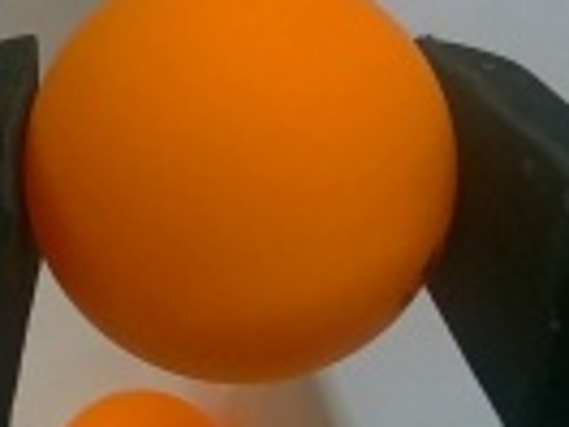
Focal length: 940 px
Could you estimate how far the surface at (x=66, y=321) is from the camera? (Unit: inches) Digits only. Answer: 9.4
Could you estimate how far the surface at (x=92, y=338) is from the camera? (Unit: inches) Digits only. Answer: 9.4
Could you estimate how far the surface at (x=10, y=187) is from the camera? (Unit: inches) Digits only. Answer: 3.3
